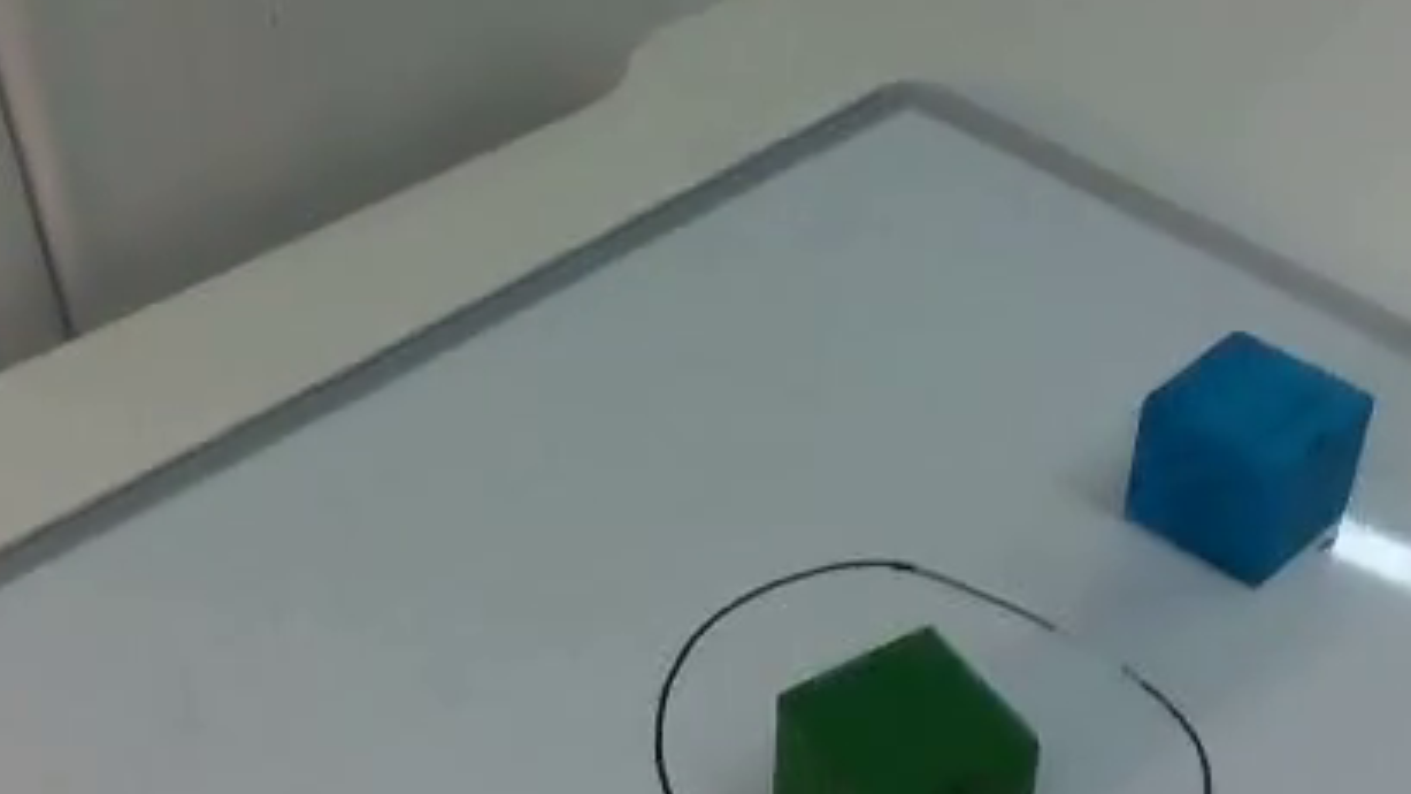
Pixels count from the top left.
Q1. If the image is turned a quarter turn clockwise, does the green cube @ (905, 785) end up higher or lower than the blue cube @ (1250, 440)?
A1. Higher

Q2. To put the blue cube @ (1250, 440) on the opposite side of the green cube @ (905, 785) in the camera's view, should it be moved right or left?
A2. Left

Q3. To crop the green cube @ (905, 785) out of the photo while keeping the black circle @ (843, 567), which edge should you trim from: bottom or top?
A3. Bottom

